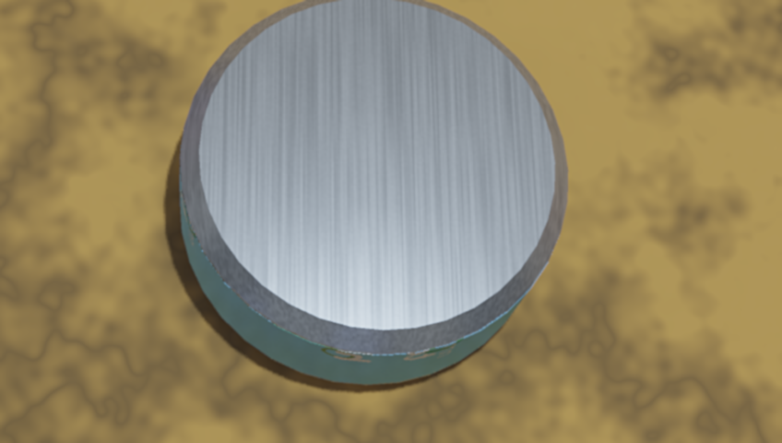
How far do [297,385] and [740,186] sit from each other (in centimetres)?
12.2

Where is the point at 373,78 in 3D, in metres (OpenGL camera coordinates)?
(-0.004, 0.031, -0.311)

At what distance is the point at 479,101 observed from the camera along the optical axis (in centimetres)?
31.2

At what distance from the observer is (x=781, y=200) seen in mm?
353

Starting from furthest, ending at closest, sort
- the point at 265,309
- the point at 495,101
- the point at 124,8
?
the point at 124,8, the point at 495,101, the point at 265,309

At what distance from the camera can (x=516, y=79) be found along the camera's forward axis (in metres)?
0.315

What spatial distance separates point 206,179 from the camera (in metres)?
0.297

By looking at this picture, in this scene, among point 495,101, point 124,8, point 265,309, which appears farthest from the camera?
point 124,8

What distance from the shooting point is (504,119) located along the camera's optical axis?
311mm

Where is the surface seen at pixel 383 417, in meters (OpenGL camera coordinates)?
(-0.002, -0.044, -0.320)

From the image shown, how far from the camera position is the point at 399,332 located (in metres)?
0.292

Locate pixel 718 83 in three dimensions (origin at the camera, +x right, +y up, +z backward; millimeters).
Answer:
(84, 35, -362)

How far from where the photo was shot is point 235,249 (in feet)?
0.960

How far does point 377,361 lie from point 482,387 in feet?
0.123

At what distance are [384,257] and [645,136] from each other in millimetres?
92

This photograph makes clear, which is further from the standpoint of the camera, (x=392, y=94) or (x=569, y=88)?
(x=569, y=88)

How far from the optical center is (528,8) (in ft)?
1.190

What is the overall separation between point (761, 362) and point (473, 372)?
0.229ft

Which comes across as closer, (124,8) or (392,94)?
(392,94)

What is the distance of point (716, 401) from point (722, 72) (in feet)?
0.285

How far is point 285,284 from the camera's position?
29.2 cm

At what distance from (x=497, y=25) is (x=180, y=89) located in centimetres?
8.2

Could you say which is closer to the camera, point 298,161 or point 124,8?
point 298,161
